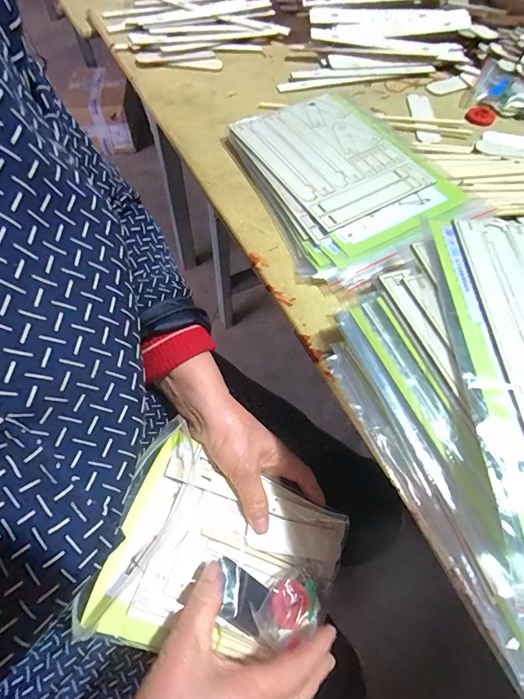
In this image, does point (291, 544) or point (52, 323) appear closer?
point (52, 323)

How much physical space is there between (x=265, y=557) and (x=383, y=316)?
0.759 ft

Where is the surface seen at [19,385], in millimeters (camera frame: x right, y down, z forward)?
(-100, 15, 149)

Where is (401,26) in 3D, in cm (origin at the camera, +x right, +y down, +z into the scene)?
(19.2, -44.5, 49.8)

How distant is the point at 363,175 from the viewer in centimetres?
35.0

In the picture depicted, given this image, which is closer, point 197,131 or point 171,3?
point 197,131

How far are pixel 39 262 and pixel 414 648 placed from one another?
3.510 feet

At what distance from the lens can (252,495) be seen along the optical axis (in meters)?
0.304

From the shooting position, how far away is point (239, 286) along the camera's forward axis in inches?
39.76

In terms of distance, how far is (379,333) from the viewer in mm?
245

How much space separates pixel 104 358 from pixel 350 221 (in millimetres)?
247

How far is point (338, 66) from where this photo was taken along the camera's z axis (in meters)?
0.478

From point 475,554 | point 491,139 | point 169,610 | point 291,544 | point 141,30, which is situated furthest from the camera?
point 141,30

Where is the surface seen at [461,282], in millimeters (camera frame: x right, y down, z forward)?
(131, -44, 236)

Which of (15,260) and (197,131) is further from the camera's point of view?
(197,131)

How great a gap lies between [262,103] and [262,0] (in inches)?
9.33

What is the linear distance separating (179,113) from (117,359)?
0.374 metres

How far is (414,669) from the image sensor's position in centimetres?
79.8

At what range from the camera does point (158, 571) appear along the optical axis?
0.883 ft

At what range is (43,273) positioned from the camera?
163mm

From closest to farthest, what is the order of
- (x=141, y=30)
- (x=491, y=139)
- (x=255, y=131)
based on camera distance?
(x=255, y=131), (x=491, y=139), (x=141, y=30)

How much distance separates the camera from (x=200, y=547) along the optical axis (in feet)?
0.954
